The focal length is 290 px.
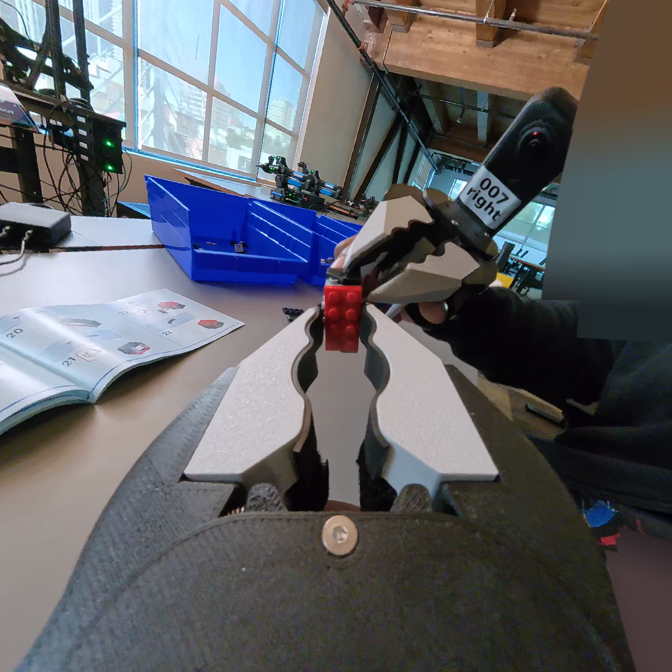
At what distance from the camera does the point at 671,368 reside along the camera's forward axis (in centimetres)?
21.8

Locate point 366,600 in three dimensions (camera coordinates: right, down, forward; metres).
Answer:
(0.004, 0.039, 0.043)

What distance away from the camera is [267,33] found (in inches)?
123.10

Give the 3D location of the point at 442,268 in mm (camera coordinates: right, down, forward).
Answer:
(58, -36, 159)

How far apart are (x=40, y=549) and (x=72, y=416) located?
89 millimetres

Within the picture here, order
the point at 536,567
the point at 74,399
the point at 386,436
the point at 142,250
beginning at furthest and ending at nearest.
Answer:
the point at 142,250 → the point at 74,399 → the point at 386,436 → the point at 536,567

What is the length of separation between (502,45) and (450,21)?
2.610 ft

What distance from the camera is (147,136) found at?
259.0cm

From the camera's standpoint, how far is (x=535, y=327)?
0.31m

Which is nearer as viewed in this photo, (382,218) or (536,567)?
(536,567)

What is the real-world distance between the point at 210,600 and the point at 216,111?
3.99 m

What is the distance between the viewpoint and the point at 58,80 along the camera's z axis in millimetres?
1139

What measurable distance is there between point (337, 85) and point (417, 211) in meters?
5.45

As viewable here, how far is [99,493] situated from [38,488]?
0.097ft

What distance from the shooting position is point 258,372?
3.62 inches

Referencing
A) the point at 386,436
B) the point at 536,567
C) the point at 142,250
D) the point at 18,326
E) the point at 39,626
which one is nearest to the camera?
the point at 536,567

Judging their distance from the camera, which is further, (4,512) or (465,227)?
(465,227)

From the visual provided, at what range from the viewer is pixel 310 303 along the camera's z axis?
51.9 centimetres

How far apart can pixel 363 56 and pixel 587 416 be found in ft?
20.02

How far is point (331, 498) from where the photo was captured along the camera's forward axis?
0.21 meters

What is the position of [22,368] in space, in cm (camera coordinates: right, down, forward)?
(-21.4, 2.2, 20.4)

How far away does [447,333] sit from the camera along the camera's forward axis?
0.32m

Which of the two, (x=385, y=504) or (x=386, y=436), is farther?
(x=385, y=504)
